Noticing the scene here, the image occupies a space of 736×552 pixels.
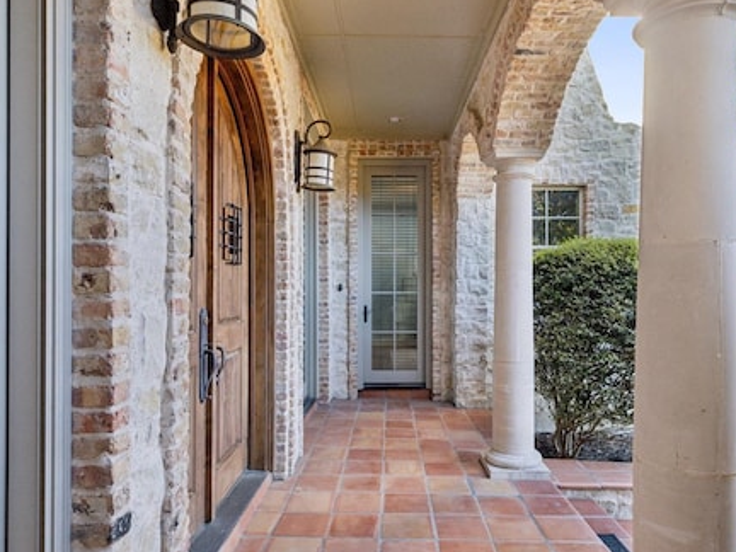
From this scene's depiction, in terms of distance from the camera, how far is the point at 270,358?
335cm

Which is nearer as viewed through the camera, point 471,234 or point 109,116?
point 109,116

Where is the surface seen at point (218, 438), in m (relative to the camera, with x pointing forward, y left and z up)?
(2.67, 0.77, -0.85)

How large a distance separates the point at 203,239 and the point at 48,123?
132 centimetres

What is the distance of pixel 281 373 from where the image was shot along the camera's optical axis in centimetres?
334

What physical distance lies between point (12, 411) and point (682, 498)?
1672 millimetres

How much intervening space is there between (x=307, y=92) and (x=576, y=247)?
2.62 meters

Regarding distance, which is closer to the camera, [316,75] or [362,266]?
[316,75]

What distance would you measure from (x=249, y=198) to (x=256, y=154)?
0.94 feet

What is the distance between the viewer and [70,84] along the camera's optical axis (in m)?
1.24

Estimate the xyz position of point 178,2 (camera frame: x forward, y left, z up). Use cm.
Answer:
(155, 55, 80)

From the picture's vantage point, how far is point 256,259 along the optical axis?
337 centimetres

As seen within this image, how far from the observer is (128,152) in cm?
134

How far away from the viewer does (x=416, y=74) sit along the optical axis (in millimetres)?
4022

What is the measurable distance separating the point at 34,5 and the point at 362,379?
5.11 meters

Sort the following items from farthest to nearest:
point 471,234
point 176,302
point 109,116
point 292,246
point 471,234, point 292,246, point 176,302, point 109,116

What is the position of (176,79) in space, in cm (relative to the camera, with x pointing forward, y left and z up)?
(161, 58, 60)

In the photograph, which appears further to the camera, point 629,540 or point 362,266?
point 362,266

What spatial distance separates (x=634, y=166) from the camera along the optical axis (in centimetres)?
566

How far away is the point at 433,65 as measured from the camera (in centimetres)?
387

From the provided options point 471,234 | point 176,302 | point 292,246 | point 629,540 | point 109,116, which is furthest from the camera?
point 471,234

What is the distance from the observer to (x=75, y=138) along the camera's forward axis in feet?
4.10

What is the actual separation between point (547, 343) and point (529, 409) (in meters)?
0.76
